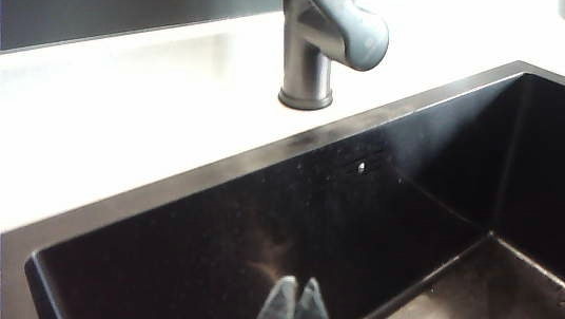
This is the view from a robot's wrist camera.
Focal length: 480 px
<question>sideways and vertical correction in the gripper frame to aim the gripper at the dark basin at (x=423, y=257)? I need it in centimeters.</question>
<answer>8.5 cm to the right; 28.7 cm down</answer>
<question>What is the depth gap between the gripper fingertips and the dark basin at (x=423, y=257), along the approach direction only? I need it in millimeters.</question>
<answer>289 mm</answer>
